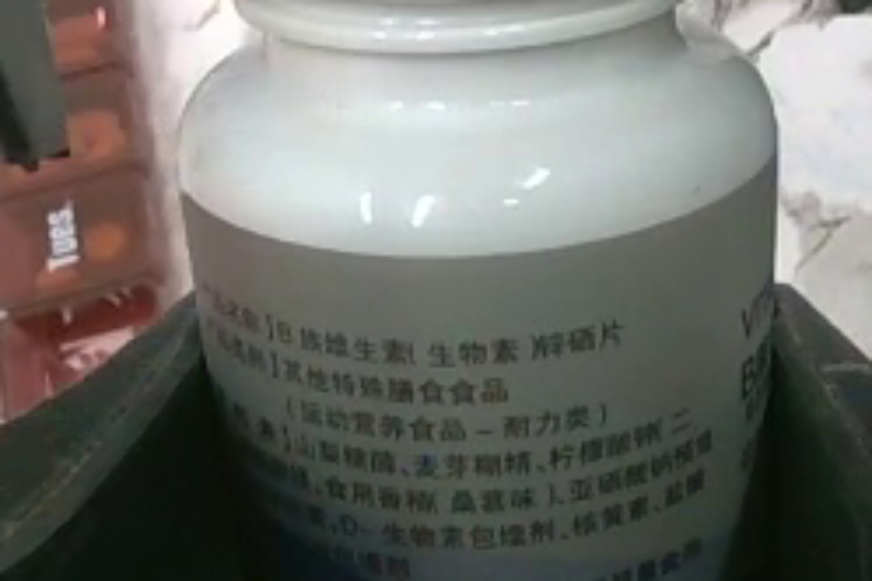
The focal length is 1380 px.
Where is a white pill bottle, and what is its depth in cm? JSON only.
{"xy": [478, 190], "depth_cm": 9.4}
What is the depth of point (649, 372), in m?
0.101
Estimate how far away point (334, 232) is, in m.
0.096
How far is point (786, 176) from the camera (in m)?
0.340
